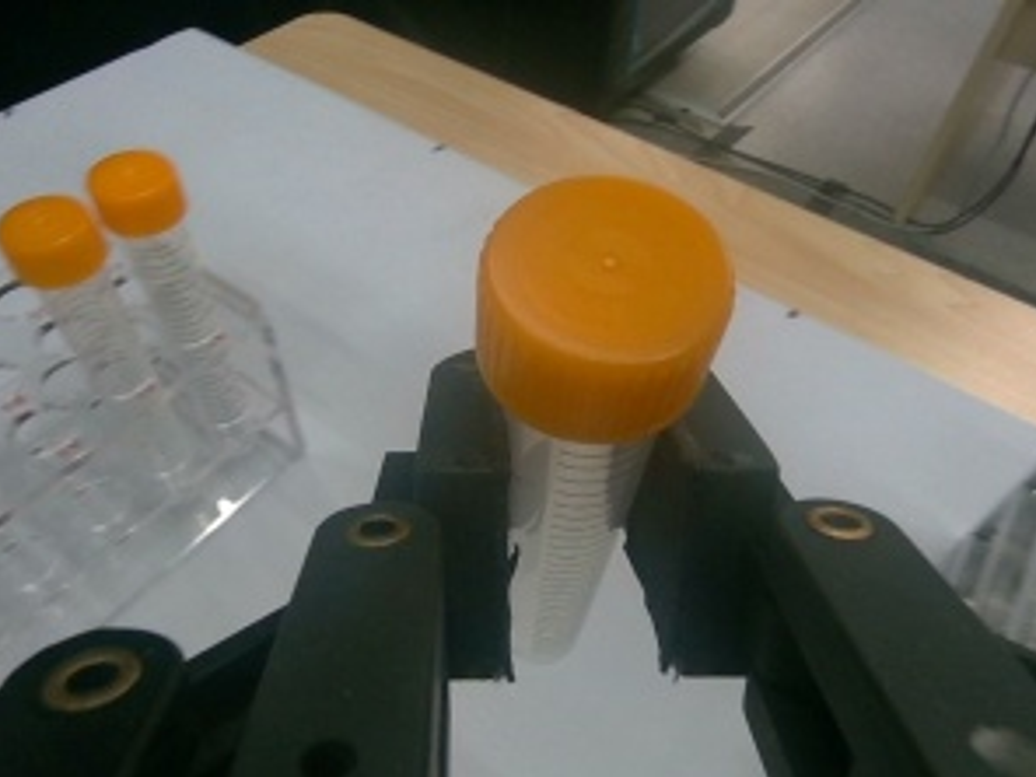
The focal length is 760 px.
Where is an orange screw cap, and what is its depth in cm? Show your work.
Location: (138, 194)
Endpoints: (123, 151), (151, 234)
Size in the image = √((151 - 123)² + (234 - 151)²) = 88 px
True size ≈ 2.2 cm
Depth = focal length · true size / size in the image = 760 · 2.2 / 88 = 19.0 cm
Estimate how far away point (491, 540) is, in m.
0.077
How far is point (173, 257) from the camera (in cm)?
19.5
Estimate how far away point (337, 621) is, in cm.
6.1
